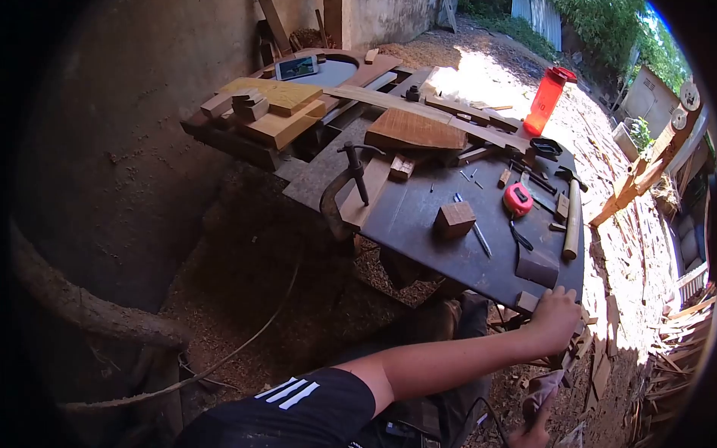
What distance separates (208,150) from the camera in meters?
0.89

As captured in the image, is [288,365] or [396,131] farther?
[288,365]

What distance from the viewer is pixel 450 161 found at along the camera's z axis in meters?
0.45

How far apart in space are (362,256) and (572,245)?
900 millimetres

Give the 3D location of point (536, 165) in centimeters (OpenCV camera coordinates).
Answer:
(45.9, -15.5, 46.0)

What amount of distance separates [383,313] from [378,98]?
2.727 feet

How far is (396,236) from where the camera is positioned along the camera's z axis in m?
0.38

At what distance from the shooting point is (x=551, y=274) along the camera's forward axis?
12.23 inches

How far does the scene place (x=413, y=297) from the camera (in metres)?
1.07

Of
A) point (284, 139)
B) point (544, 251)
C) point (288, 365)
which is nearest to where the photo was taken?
point (544, 251)

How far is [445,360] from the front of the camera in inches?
9.70

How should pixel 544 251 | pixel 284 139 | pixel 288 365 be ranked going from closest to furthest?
1. pixel 544 251
2. pixel 284 139
3. pixel 288 365

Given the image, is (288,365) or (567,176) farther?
(288,365)

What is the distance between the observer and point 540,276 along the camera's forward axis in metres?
0.32

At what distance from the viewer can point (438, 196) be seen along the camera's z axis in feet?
1.37

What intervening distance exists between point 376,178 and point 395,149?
0.07 m

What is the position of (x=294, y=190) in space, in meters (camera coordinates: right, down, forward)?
(-0.121, -0.064, 0.430)

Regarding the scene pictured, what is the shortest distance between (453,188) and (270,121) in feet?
1.33

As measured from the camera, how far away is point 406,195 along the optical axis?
1.373ft

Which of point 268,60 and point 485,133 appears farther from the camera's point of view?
point 268,60

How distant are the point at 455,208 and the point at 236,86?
2.262 ft

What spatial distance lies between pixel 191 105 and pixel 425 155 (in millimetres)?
979

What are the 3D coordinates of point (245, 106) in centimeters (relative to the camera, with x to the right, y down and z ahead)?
(-25.6, -26.5, 43.3)
